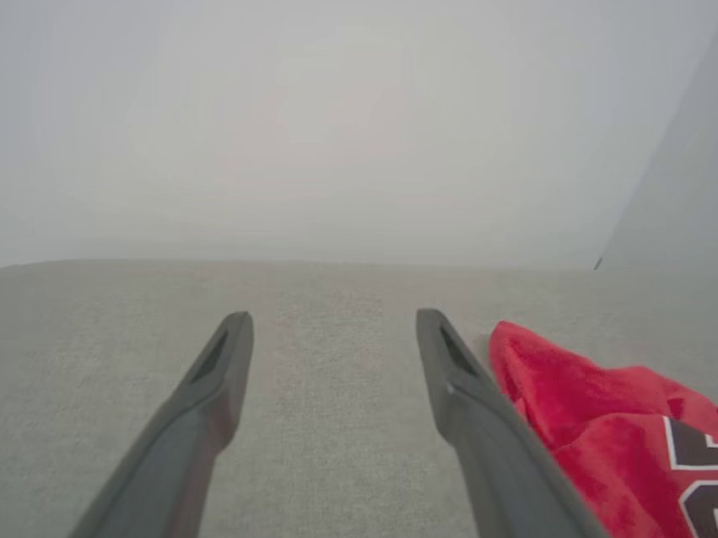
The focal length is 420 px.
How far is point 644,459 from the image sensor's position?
0.24 meters

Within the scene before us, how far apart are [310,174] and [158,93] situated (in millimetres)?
215

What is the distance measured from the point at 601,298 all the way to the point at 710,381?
0.12 metres

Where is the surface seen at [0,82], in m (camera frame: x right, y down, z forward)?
(-0.406, -0.212, 0.430)

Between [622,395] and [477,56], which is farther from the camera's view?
[477,56]

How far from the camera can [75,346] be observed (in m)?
0.33

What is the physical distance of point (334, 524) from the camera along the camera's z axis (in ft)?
0.80

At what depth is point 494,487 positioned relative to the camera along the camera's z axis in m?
0.06

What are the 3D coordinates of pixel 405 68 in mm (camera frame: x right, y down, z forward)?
(60, -259, 525)

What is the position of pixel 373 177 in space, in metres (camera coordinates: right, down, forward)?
(0.021, -0.135, 0.606)

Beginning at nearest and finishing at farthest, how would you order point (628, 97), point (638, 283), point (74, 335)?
1. point (74, 335)
2. point (638, 283)
3. point (628, 97)

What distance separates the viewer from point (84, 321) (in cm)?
35.7

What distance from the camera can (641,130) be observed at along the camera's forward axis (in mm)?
665

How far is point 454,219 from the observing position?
26.88 inches

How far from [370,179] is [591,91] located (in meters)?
0.35

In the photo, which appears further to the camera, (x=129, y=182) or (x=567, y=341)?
(x=129, y=182)

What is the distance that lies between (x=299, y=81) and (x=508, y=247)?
0.46m

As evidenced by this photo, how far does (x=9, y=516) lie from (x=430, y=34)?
59.8cm

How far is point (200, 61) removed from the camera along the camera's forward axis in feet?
1.52

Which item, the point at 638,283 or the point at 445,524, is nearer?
the point at 445,524

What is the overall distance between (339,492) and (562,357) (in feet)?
0.60

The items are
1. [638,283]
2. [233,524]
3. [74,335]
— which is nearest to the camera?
[233,524]

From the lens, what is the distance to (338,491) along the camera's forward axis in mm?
258
